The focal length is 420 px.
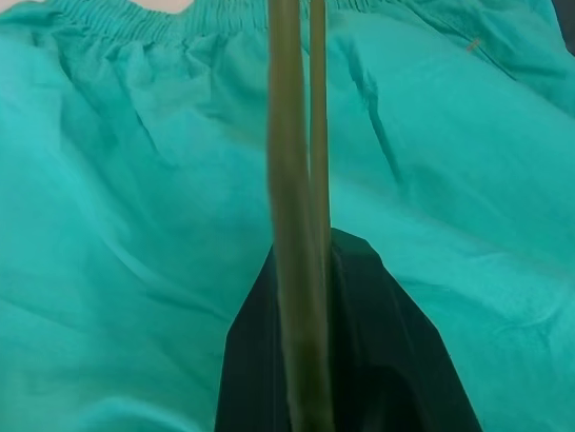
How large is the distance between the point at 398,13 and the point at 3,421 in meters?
0.24

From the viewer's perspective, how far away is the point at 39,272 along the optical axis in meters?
0.17

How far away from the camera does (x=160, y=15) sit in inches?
8.80

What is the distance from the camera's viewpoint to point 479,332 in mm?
138

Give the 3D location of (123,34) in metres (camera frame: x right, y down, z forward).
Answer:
(-0.088, -0.098, 0.218)

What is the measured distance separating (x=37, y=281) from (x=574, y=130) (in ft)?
0.70

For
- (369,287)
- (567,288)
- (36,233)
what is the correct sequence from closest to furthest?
(369,287) < (567,288) < (36,233)

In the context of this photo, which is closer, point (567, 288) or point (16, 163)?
point (567, 288)

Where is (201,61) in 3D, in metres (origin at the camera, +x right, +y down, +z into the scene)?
(-0.042, -0.075, 0.200)

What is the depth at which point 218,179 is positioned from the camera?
17.1 centimetres

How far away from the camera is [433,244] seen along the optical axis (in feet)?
0.44

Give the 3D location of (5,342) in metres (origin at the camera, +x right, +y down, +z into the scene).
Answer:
(-0.108, 0.049, 0.158)

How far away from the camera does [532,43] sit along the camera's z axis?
18.3 centimetres

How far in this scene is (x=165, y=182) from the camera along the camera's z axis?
18.1cm

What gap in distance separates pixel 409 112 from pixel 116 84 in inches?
5.55

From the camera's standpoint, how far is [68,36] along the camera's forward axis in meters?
0.21

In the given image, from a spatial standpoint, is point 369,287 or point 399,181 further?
point 399,181

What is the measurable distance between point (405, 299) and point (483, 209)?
0.341 feet

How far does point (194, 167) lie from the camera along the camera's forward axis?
17.7cm

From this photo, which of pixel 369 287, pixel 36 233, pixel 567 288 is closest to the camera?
pixel 369 287

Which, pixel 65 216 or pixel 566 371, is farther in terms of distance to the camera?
pixel 65 216

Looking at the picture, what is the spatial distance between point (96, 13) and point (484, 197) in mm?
213

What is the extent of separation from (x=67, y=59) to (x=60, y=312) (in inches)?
5.00
